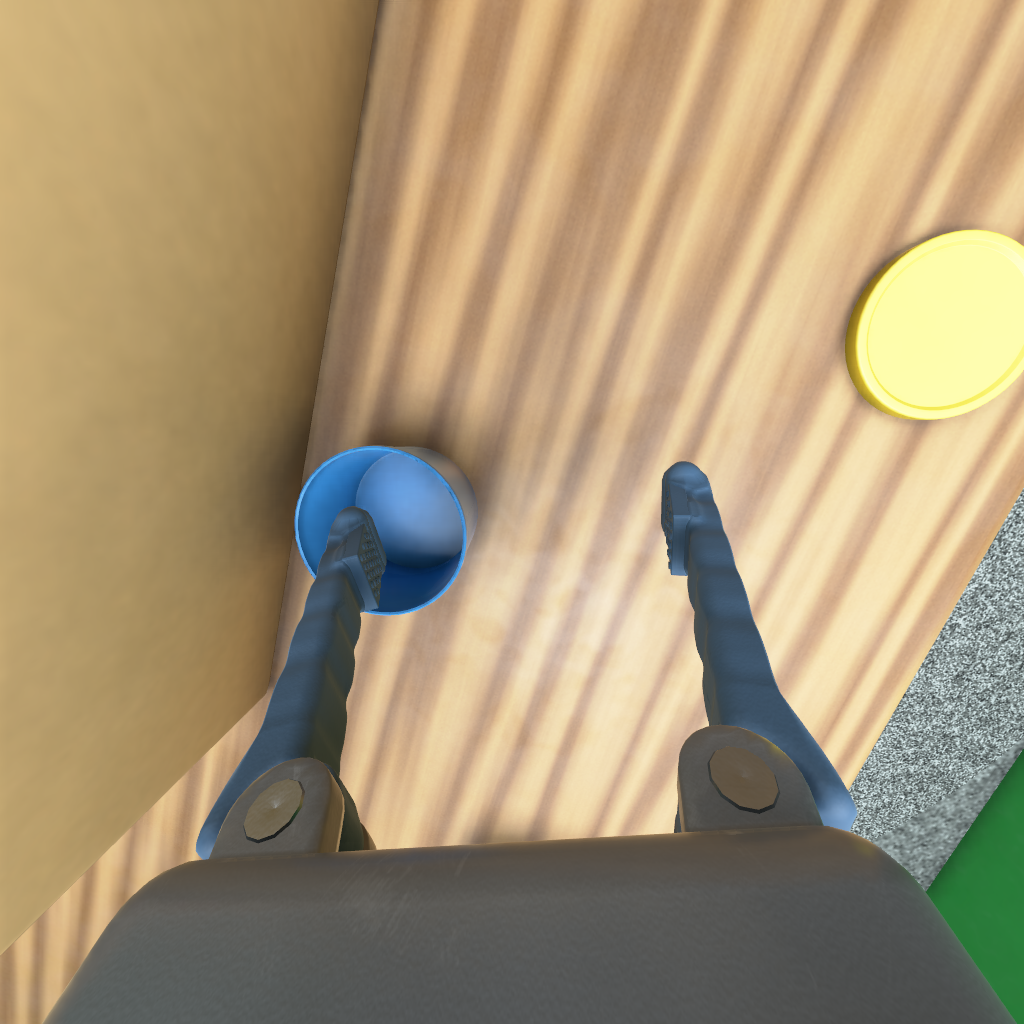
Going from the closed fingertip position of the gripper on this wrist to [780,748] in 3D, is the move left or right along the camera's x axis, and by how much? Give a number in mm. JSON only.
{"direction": "right", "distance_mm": 43}

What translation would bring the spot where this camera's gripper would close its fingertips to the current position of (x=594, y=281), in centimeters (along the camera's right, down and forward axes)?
(4.6, -13.5, 5.1)

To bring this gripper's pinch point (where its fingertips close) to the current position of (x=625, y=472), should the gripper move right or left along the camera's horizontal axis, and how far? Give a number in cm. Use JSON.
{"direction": "right", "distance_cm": 7.0}

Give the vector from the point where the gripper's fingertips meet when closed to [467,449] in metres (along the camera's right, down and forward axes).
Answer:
(-0.030, -0.042, 0.075)

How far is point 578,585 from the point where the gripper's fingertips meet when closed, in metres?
0.11

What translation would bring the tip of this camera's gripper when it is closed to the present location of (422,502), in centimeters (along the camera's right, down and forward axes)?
(-6.1, -0.8, 8.2)

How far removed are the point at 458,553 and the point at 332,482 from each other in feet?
0.29

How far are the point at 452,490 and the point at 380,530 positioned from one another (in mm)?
94

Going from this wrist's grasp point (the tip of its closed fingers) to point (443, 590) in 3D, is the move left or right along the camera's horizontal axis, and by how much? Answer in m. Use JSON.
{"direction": "left", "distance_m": 0.038}

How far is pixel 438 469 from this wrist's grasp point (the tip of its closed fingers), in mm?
51

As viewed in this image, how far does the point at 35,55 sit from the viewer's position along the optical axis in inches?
3.66

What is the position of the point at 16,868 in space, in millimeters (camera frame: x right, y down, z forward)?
(-181, 130, 144)

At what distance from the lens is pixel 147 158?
0.398 feet

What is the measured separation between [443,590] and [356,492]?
0.333 feet

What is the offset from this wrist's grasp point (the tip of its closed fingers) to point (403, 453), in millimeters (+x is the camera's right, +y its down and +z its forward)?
(-55, -30, 15)

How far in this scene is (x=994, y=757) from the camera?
1.06 meters

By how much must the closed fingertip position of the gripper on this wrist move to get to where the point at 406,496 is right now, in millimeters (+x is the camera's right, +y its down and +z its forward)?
(-71, -12, 82)

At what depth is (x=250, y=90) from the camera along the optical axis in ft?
0.48

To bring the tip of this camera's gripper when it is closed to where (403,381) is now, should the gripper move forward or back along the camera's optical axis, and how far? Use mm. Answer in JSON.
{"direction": "forward", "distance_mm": 69}

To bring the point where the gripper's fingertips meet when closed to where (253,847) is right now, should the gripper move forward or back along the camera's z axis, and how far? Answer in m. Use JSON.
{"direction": "back", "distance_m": 0.115}
